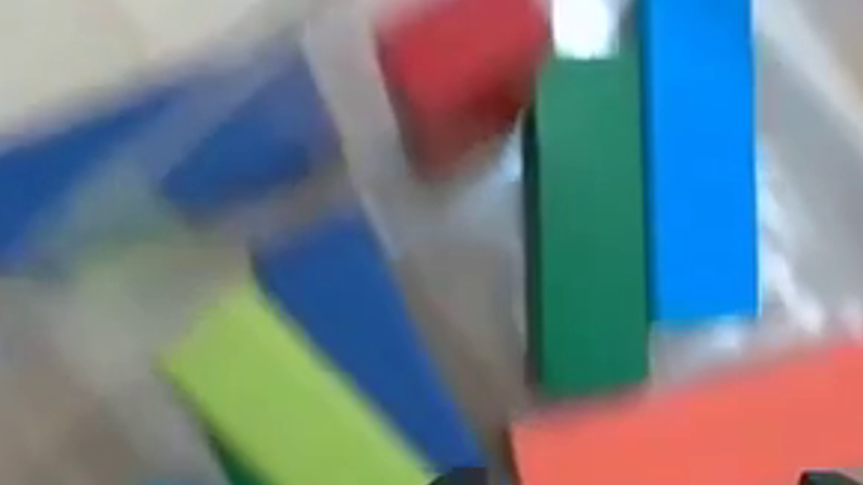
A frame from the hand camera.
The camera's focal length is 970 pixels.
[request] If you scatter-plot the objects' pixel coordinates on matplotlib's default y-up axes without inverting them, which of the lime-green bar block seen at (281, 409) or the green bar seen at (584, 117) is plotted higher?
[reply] The lime-green bar block.
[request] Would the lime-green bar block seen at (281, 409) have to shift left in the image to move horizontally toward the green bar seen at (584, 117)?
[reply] No.
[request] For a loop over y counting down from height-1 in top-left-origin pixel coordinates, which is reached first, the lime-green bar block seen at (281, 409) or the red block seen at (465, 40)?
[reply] The lime-green bar block.
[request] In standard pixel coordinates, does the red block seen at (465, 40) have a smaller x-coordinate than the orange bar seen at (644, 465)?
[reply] Yes.
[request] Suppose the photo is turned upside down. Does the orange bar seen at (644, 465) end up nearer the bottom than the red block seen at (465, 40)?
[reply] No.
